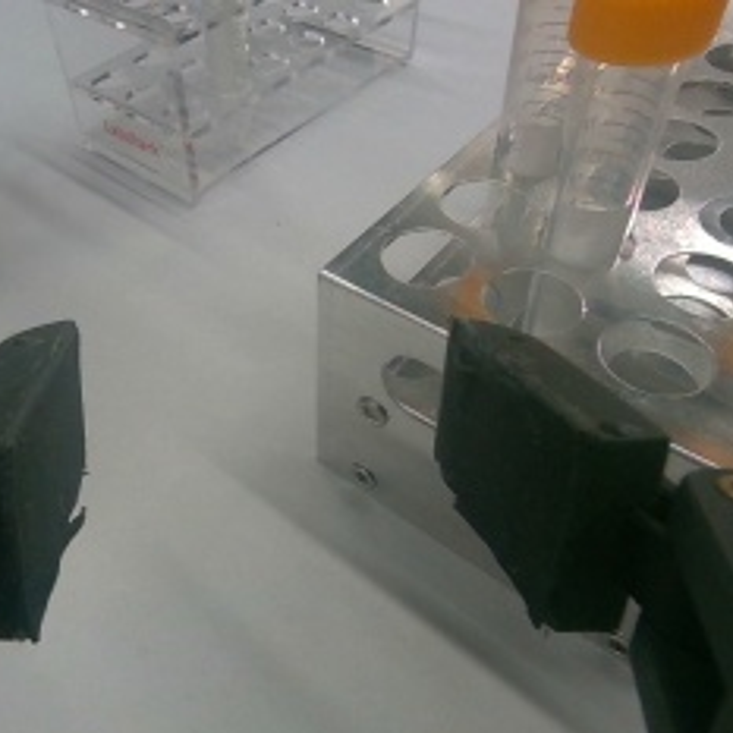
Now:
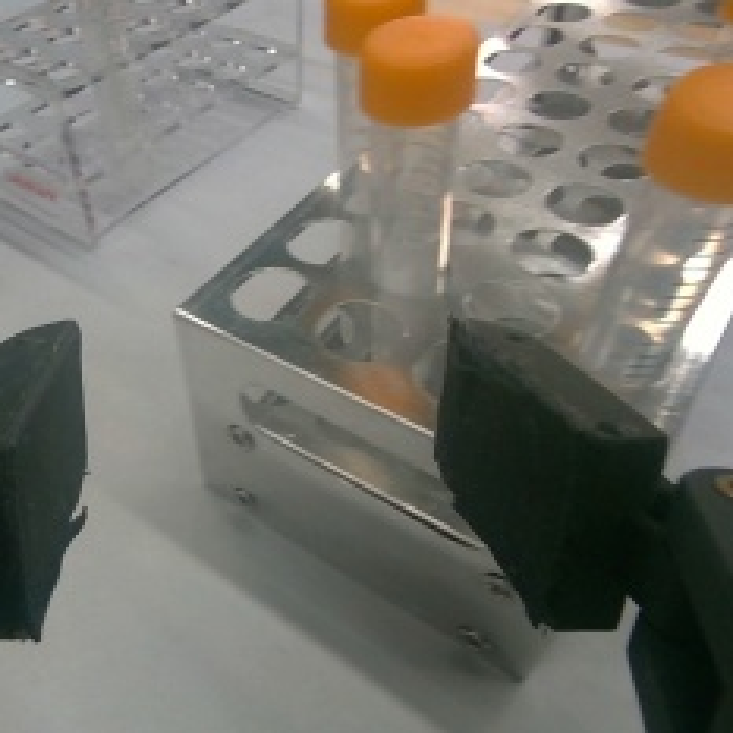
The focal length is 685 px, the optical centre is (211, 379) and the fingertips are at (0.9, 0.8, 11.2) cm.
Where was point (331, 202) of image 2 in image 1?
[486, 160]
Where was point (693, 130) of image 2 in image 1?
out of view
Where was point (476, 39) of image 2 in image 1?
out of view
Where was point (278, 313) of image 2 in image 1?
[425, 278]
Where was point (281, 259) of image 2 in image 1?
[434, 220]
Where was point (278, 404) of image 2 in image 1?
[424, 376]
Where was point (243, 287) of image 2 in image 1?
[393, 249]
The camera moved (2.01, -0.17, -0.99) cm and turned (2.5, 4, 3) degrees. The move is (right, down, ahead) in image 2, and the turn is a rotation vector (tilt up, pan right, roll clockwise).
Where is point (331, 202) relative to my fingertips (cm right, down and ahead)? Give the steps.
In image 1: (486, 160)
Lens distortion: small
Without the rotation = (486, 160) rotated by (-2.5, -4, -3) degrees = (418, 185)
Parallax in x = 418 - 331 = 87 px
Pixels from centre = 418 - 211 = 207 px
Depth = (focal length · move right - pixels from centre · move ahead) / parallax = (685 · 2.01 - 207 · (-0.99)) / 87 = (1376.85 - (-204.93)) / 87 = 1581.78 / 87 = 18.2 cm
Right of the camera = (x - centre x) · depth / focal length = (331 - 211) · 18.2 / 685 = 3.2 cm
Down from the camera = (y - centre y) · depth / focal length = (202 - 379) · 18.2 / 685 = -4.7 cm
Offset = (right, down, depth) - fingertips = (3.2, -4.7, 18.2) - (0.9, 0.8, 11.2) = (2.3, -5.5, 7.0) cm
Between the fingers? no
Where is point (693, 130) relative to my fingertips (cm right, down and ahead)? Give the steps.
In image 1: out of view, so can't triangulate
Depth by eye ≈ 9.5 cm
Right of the camera = (x - centre x) · depth / focal length = (693 - 211) · 9.5 / 685 = 6.7 cm
Down from the camera = (y - centre y) · depth / focal length = (130 - 379) · 9.5 / 685 = -3.5 cm
Offset = (right, down, depth) - fingertips = (6.7, -3.5, 9.5) - (0.9, 0.8, 11.2) = (5.8, -4.3, -1.7) cm
Between the fingers? no
